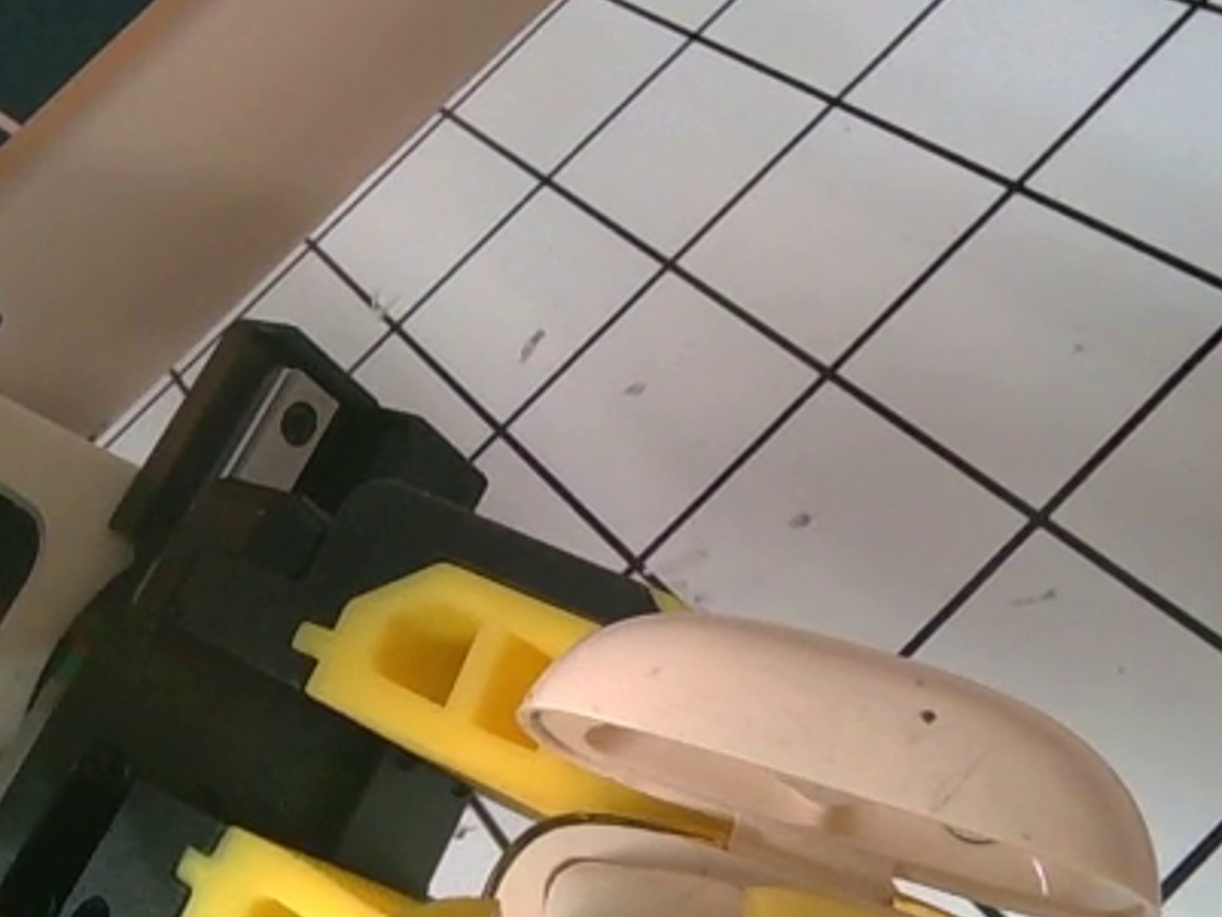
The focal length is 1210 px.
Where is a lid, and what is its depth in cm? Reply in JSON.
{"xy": [836, 747], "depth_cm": 9.1}
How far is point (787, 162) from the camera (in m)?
0.508
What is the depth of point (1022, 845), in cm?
8.8
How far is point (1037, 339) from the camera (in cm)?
41.4
